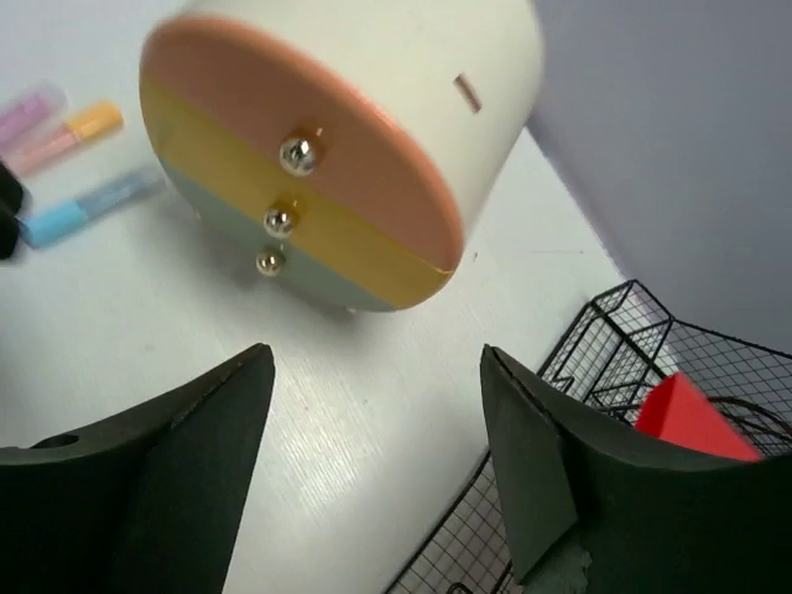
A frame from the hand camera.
Looking down the gripper's axis, the fingertips are behind the pale blue highlighter at pixel [45, 228] by 0.207 meters.
The left/right gap between the gripper fingers and the pink highlighter at pixel [31, 108] measures 0.309 meters to the left.
The lateral correction needed for the silver knob at pixel [298, 154] is to the left.
The approach-axis offset between the TCP and the pink highlighter at pixel [31, 108] is 0.307 meters.
The pale blue highlighter at pixel [45, 228] is positioned to the gripper's left.
The silver knob at pixel [298, 154] appears at a camera distance of 0.253 meters.
